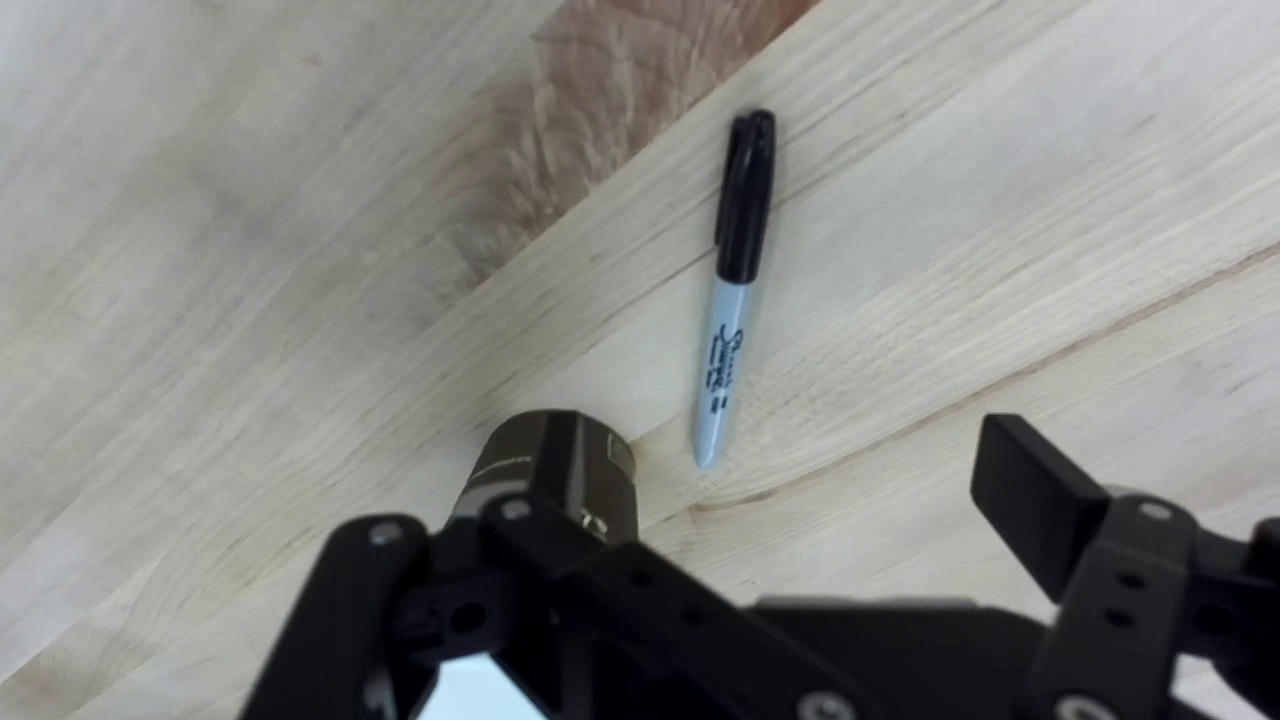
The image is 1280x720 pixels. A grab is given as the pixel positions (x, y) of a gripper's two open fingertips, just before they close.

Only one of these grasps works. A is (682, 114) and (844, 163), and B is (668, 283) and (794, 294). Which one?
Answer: B

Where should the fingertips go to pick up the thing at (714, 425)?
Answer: [[676, 300], [782, 308]]

